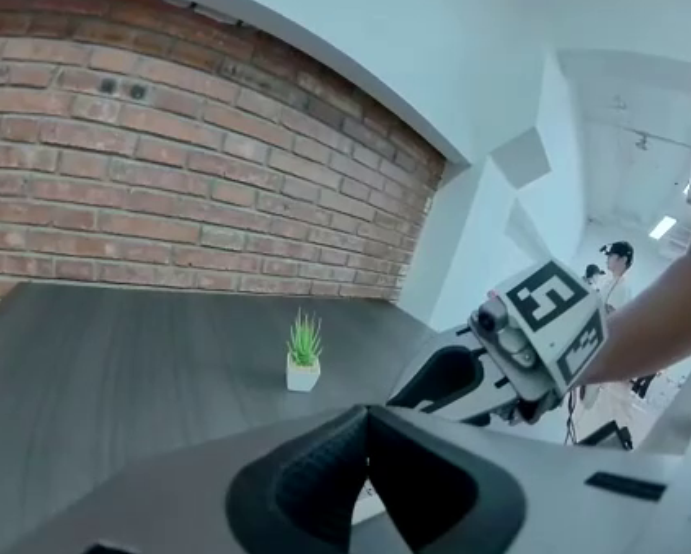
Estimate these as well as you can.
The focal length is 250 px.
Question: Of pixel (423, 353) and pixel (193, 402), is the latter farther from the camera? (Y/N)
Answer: Y

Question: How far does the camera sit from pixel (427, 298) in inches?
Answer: roughly 39.8 inches

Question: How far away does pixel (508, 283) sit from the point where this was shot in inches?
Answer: roughly 7.6 inches

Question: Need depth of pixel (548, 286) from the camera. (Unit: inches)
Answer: roughly 6.3 inches

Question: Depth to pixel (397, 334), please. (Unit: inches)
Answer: roughly 29.0 inches

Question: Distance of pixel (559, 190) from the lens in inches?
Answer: roughly 68.3 inches

